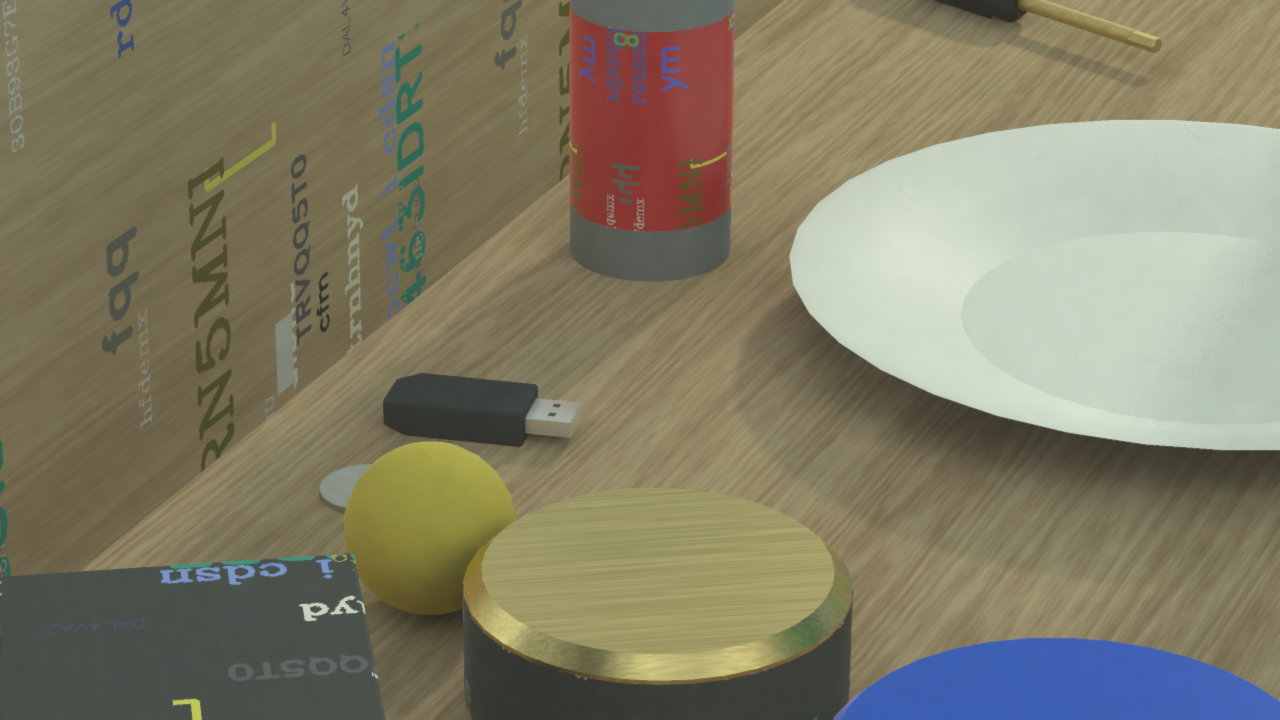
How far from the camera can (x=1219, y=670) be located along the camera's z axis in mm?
608

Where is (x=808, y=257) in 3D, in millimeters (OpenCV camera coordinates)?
(45, -27, 1049)

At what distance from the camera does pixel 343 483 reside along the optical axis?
963mm

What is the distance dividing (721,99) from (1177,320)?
13.7 centimetres

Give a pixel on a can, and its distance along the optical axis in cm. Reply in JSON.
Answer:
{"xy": [656, 613], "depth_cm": 83.6}

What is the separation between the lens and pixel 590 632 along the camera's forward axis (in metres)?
0.828

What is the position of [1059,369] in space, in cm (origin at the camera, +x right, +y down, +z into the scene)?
(10.9, 0.2, 102.1)

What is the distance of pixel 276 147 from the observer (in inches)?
57.11

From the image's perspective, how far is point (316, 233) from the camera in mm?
1493

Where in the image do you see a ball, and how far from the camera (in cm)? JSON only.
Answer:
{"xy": [423, 524], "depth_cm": 88.3}

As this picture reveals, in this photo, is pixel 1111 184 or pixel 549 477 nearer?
pixel 549 477

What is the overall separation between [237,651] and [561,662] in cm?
8.6

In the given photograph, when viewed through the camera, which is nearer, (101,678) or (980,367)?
(101,678)

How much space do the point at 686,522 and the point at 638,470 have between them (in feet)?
0.336

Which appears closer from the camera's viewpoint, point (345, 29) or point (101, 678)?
point (101, 678)

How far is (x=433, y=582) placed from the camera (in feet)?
2.911

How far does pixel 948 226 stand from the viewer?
1.090m

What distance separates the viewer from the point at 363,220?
1.528 m

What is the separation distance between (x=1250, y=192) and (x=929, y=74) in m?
0.146
